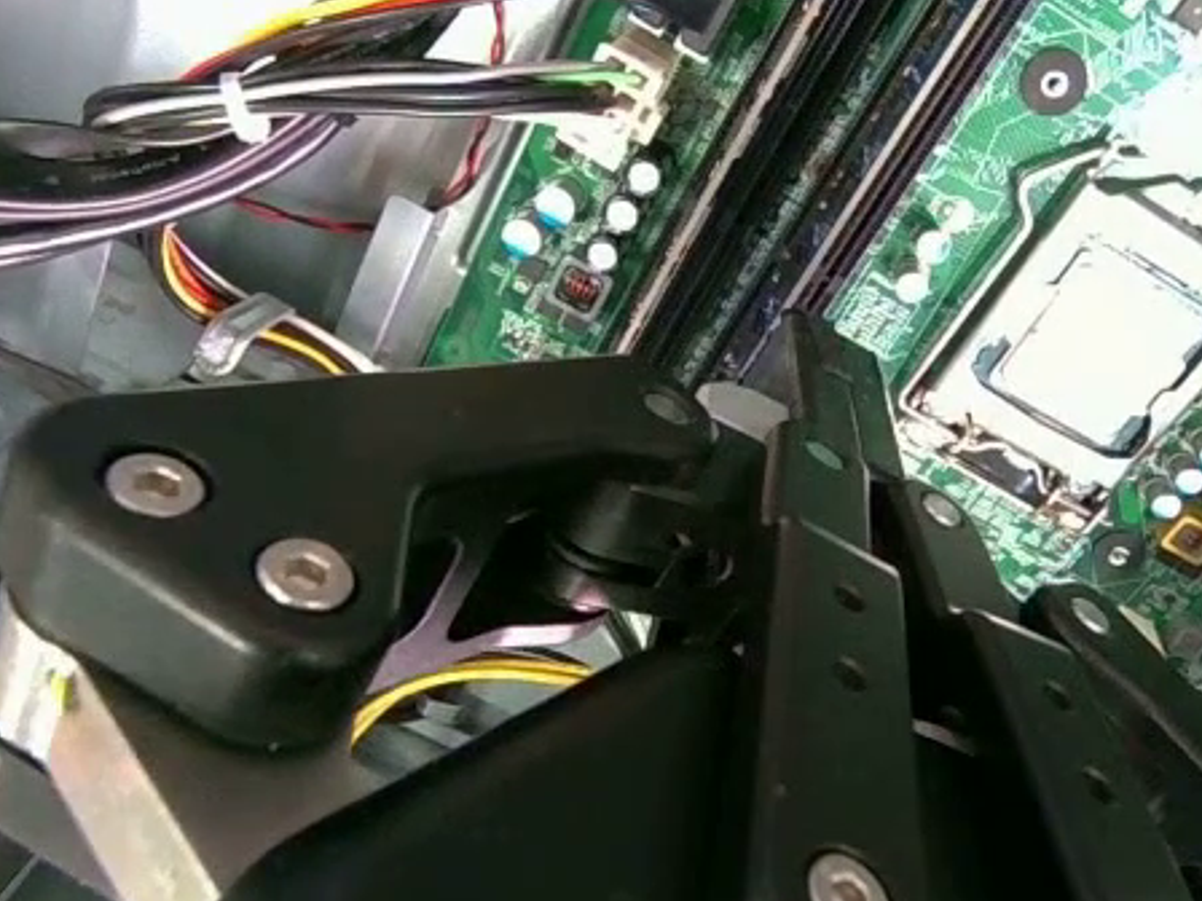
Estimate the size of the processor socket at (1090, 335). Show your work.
Real size ≈ 6.5 cm
Endpoints: (972, 470), (1187, 227)
Size in the image = √((1187 − 972)² + (470 − 227)²) = 324 px
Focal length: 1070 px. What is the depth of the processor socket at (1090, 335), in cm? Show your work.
Depth = focal length × real size / size in the image = 1070 × 6.5 / 324 = 21.5 cm
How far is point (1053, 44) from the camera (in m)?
0.19
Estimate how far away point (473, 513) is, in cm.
9.8
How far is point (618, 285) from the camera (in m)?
0.22
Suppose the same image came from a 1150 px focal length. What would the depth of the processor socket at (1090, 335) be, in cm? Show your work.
Depth = focal length × real size / size in the image = 1150 × 6.5 / 324 = 23.1 cm
